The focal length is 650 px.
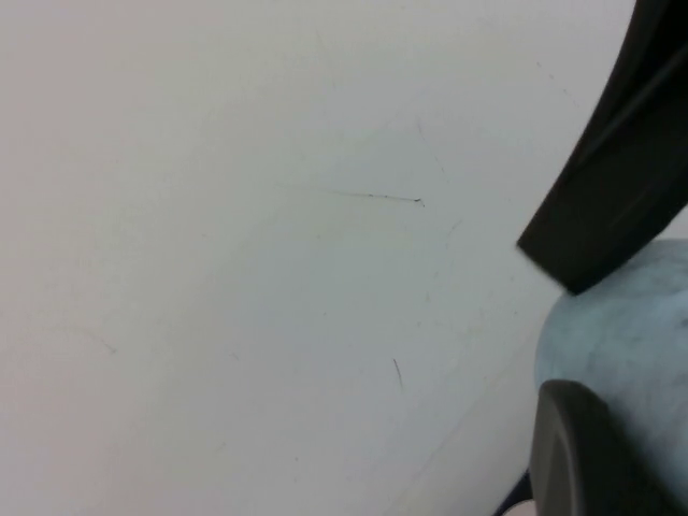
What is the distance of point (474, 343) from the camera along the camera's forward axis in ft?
2.162

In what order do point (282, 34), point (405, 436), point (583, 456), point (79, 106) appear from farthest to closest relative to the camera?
point (405, 436), point (282, 34), point (79, 106), point (583, 456)

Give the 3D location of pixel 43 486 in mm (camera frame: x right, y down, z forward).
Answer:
(-199, 146, 433)

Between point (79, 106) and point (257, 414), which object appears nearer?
point (79, 106)

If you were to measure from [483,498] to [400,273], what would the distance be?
0.837 ft

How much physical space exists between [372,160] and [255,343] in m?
0.189

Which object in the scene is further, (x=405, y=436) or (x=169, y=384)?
(x=405, y=436)

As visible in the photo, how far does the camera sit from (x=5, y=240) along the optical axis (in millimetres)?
418

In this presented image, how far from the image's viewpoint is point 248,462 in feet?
1.697

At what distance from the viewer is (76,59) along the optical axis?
0.432m

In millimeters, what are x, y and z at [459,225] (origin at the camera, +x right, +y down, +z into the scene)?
(110, -38, 637)

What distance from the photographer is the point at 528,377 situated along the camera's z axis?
707 mm

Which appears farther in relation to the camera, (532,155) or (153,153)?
(532,155)

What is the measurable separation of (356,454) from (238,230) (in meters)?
0.227

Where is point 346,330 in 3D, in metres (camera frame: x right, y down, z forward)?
(0.000, 0.058, 0.568)

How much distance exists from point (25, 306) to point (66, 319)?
2.6 centimetres

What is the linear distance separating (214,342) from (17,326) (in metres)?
0.135

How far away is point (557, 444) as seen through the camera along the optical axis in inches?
4.17

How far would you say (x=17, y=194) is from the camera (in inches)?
16.56

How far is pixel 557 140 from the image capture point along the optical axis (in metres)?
0.667

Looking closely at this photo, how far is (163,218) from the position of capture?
1.548 ft

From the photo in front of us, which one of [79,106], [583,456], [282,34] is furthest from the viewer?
[282,34]

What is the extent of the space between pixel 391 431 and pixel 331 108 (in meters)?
0.294
